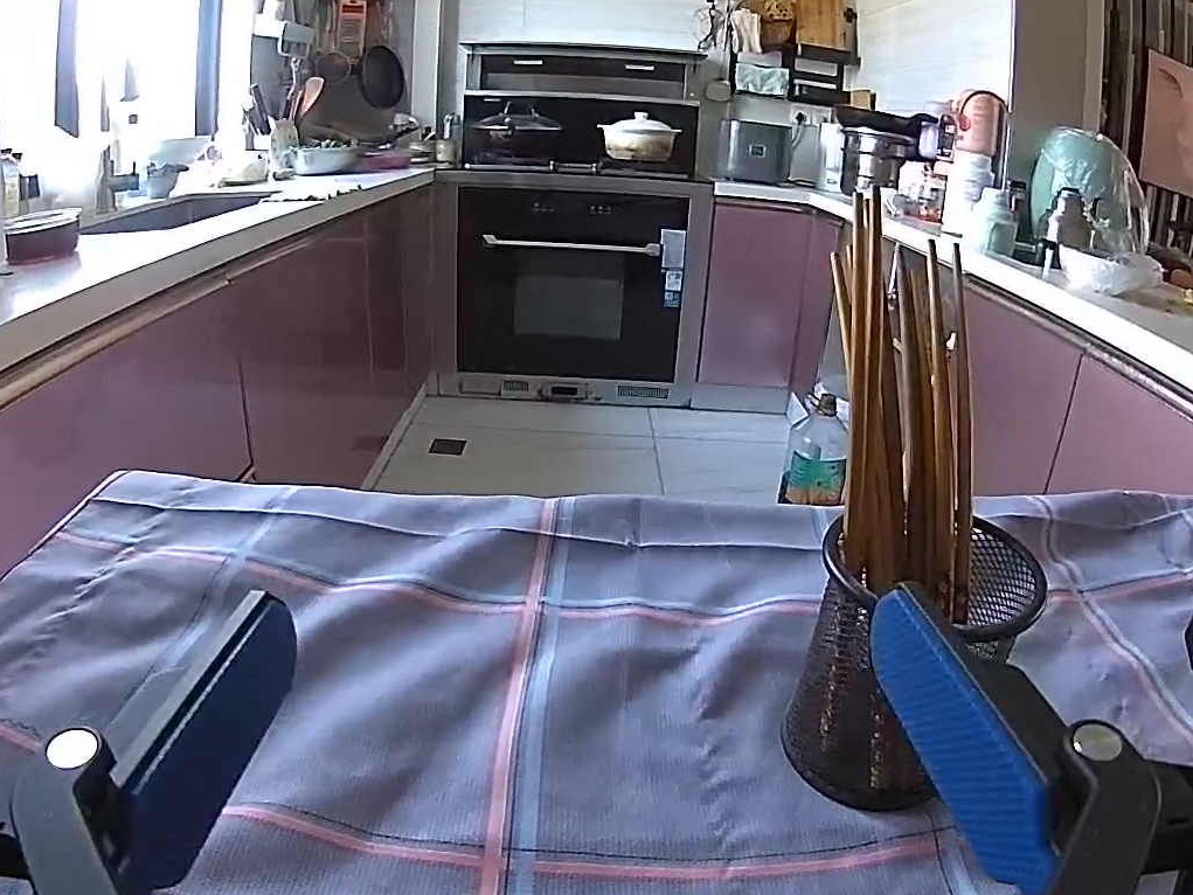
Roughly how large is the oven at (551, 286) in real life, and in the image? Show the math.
Actual size ≈ 83.5 cm
Edge pixels: (455, 283), (704, 292)
Size in pixels = √((704 - 455)² + (292 - 283)²) = 249 px
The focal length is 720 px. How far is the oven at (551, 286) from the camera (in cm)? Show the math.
Depth = focal length · actual size / size in pixels = 720 · 83.5 / 249 = 241.4 cm
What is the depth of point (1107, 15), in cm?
241.9
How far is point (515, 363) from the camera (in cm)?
250.0
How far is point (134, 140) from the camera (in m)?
1.326
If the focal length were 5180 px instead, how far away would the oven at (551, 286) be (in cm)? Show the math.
Depth = focal length · actual size / size in pixels = 5180 · 83.5 / 249 = 1737.1 cm
